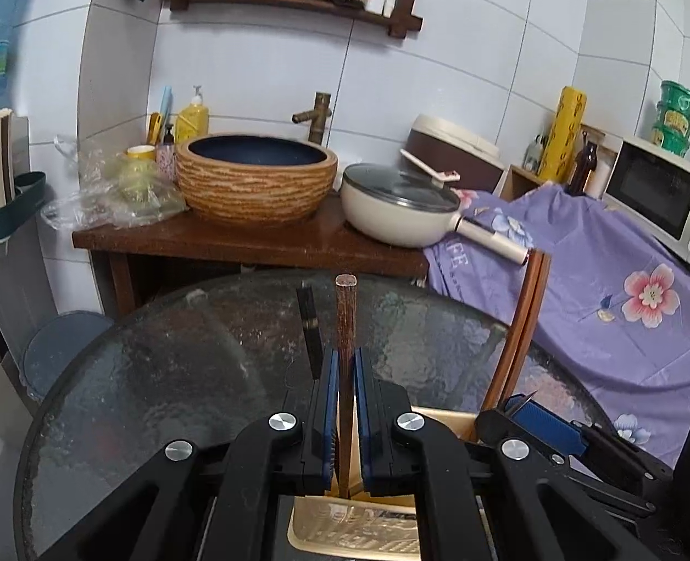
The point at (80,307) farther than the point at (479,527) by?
around 65.6 centimetres

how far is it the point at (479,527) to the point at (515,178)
around 130.2 centimetres

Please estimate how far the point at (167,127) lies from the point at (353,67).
around 56.7 centimetres

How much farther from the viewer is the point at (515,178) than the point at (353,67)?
around 24.9 centimetres

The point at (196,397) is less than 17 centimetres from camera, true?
nope

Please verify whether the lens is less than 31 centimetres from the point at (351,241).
nope

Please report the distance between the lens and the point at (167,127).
around 75.4 centimetres

